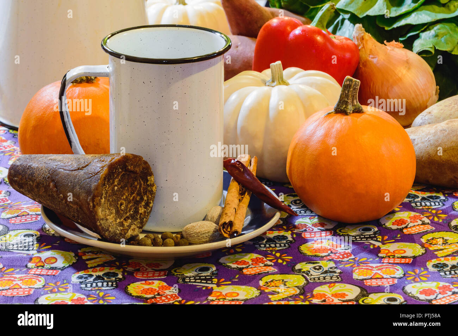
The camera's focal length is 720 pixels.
Prompt: What's the as-the-crow-flies distance from the orange pumpkin at column 351, row 160 to the white ceramic saucer at column 250, row 231?
Response: 90 mm.

Prompt: Which would the camera see as farther away: the white enamel mug at column 165, row 112 or the white pumpkin at column 273, row 111?
Response: The white pumpkin.

Prompt: distance from camera to the orange pumpkin at column 351, row 160?
Response: 500 mm.

Prompt: What's the length of the vector from the white enamel mug at column 165, row 112 to the red bell pepper at column 306, row 47?
Response: 263 mm.

Prompt: What is the depth value of the white ceramic saucer at column 250, row 231?
Response: 469 mm.

Prompt: Can you tell me which is farther away, the brown sugar cone at column 90, row 189 or the red bell pepper at column 306, row 47?
Response: The red bell pepper.

Prompt: distance camera the surface at column 437, row 174
Response: 566 mm.

